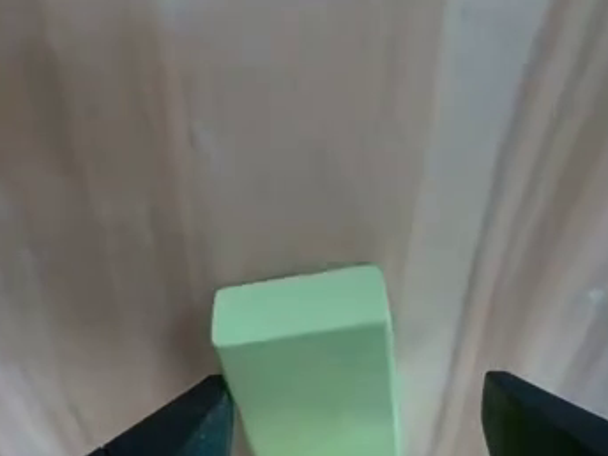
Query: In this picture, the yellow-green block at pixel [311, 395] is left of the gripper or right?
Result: left
